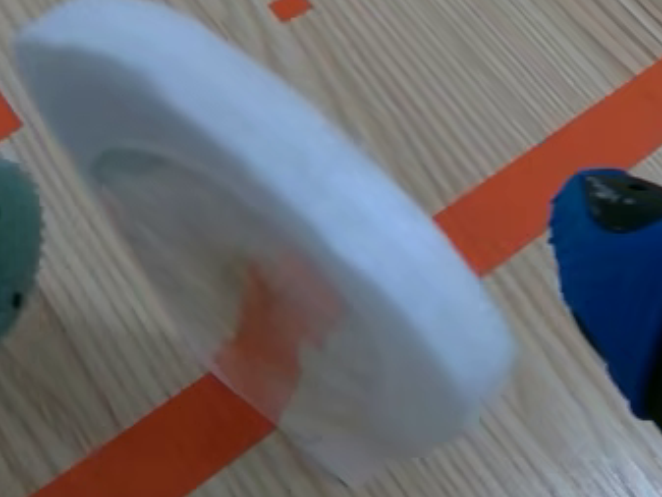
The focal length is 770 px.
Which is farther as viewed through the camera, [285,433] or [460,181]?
[460,181]

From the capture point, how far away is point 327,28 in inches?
8.47

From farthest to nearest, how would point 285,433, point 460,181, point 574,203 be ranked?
point 460,181 > point 285,433 > point 574,203

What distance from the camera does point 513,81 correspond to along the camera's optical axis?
210 mm

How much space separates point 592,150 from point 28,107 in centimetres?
15.3

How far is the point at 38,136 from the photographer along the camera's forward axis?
0.205 meters

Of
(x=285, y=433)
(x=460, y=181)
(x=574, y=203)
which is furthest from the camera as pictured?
(x=460, y=181)

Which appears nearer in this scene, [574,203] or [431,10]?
[574,203]

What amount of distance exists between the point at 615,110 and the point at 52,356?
160mm

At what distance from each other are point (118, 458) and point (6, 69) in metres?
0.109

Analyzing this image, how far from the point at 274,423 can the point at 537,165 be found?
9.5cm

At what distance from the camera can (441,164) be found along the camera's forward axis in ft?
0.667

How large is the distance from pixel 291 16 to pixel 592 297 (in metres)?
0.140

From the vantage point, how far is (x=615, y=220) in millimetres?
100

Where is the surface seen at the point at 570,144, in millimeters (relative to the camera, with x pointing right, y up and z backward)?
(65, 28, -205)

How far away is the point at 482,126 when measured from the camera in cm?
20.6

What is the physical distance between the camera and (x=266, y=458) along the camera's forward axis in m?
0.183

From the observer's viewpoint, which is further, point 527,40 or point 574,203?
point 527,40

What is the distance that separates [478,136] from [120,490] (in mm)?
124

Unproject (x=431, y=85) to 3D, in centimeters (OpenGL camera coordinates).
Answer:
(2.8, 4.5, -21.0)

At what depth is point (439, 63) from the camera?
21.2 cm

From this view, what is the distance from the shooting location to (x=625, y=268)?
0.098 metres

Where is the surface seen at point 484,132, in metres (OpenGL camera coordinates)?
(0.042, 0.032, -0.206)
